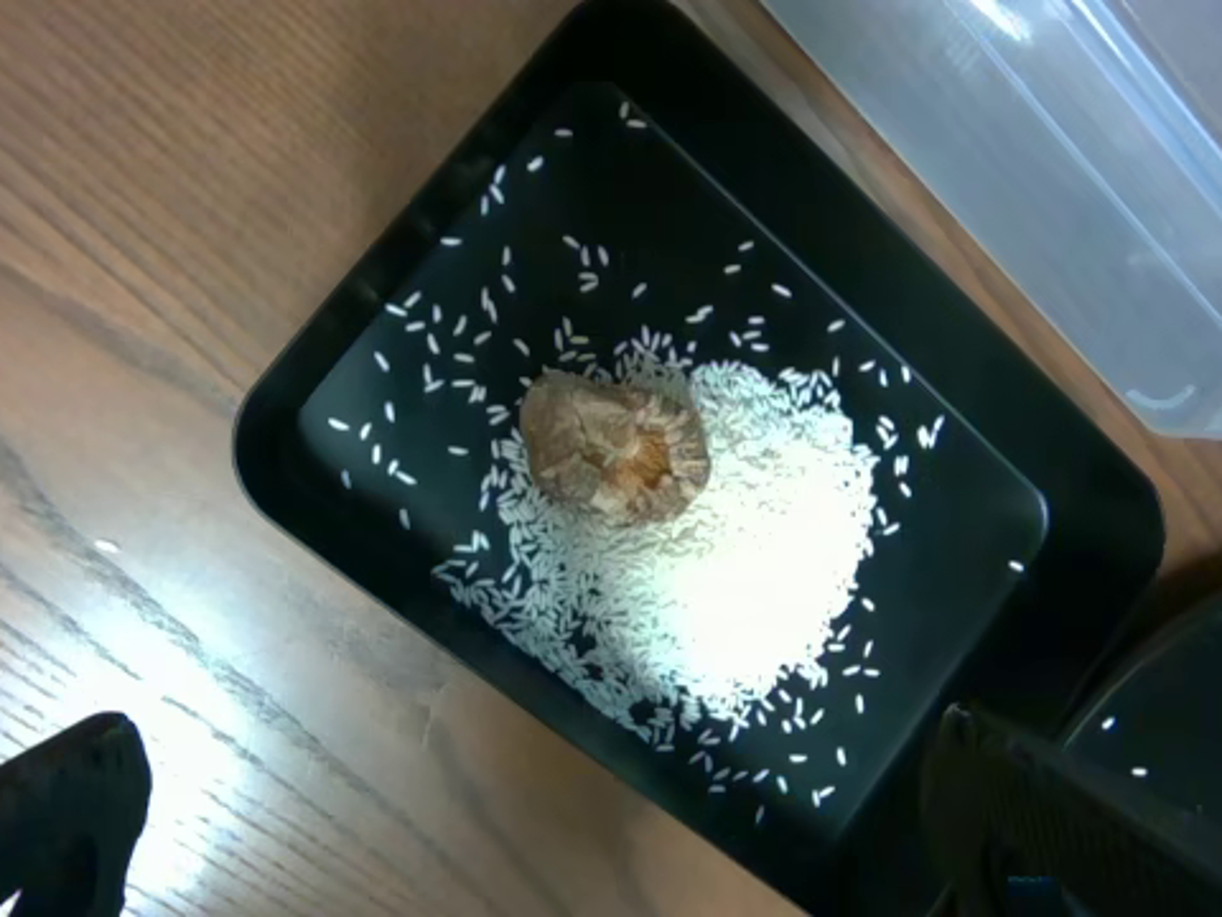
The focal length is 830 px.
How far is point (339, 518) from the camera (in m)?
0.26
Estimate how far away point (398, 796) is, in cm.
27.3
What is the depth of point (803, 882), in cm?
30.0
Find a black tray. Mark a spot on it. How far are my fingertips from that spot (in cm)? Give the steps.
Where the fingertips would meet: at (529, 752), depth ~ 9.5 cm
Black tray: at (670, 187), depth ~ 28.3 cm
Forward = object depth - fingertip depth = 28.3 - 9.5 = 18.8 cm
Right of the fingertips ~ 4.6 cm
Down from the fingertips ~ -12.7 cm
Straight-line distance = sqrt(forward**2 + right**2 + down**2) = sqrt(18.8**2 + 4.6**2 + (-12.7)**2) = 23.1 cm
